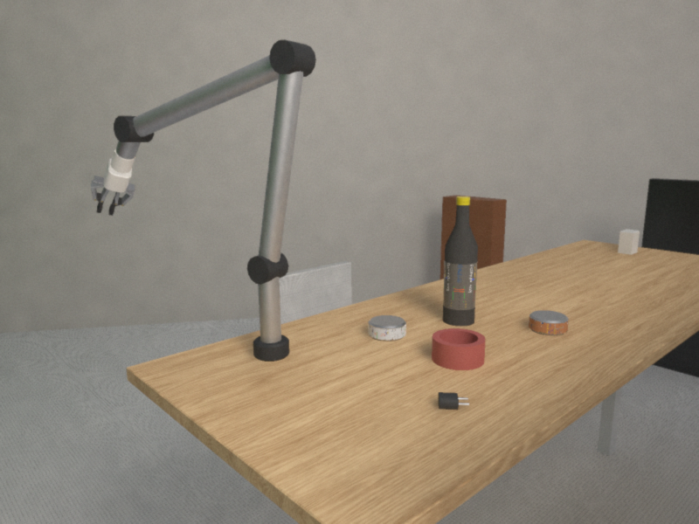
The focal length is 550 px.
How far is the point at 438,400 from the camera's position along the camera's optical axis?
0.915m

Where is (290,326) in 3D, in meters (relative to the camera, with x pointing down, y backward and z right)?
(0.153, -1.302, -0.140)

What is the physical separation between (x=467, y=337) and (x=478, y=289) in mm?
506

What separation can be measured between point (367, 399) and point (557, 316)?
1.815 ft

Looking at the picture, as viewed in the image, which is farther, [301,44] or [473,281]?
[473,281]

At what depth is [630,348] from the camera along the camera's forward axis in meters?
1.148

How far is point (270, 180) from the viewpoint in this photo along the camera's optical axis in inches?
39.88

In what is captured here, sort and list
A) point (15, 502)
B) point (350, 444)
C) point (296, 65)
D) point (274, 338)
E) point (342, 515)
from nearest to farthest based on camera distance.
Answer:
point (342, 515), point (350, 444), point (296, 65), point (274, 338), point (15, 502)

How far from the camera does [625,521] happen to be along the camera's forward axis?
1.863 m

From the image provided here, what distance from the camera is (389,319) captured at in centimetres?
123.8

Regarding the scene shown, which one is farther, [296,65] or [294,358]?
[294,358]

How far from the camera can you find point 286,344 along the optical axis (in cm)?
110.5

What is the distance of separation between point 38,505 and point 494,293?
177.4cm

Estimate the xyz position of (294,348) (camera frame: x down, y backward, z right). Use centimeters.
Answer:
(18.5, -116.1, -11.8)

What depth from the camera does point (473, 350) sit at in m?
1.042

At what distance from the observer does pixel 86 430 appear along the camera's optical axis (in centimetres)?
247.6
